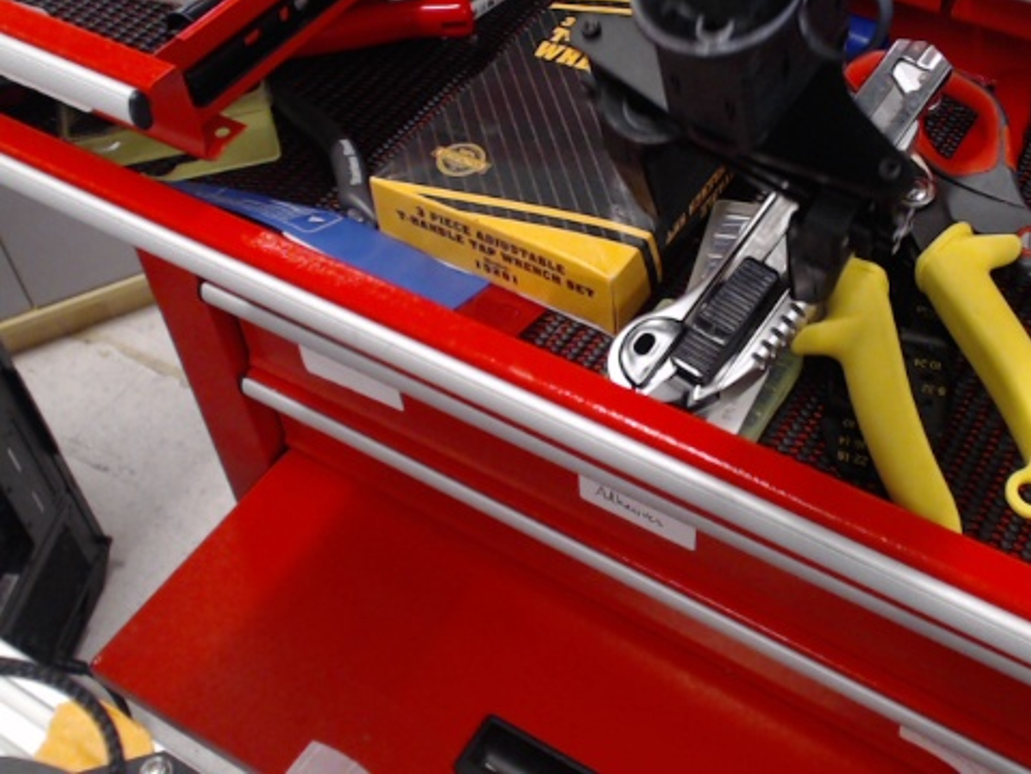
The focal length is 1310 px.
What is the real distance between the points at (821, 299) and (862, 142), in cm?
6.0
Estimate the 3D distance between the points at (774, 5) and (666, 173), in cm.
10.2
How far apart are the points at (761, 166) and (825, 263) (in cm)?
3.0
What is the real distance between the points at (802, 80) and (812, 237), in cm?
4.0
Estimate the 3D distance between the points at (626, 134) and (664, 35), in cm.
6.8
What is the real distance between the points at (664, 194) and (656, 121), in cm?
3.3
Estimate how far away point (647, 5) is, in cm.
28.8
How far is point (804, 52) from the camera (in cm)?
31.6
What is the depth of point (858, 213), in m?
0.326
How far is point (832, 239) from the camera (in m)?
0.326
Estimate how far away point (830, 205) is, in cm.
32.6
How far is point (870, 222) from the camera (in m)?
0.328
